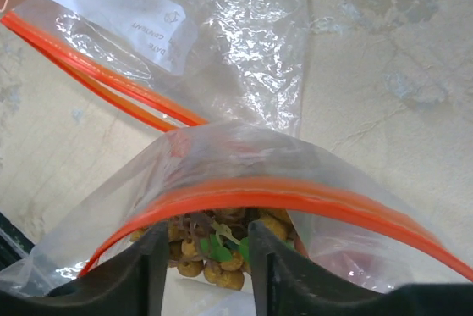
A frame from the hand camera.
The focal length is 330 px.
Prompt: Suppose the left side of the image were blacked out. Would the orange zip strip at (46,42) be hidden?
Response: Yes.

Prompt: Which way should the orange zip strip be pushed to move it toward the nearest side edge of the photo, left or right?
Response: Left.

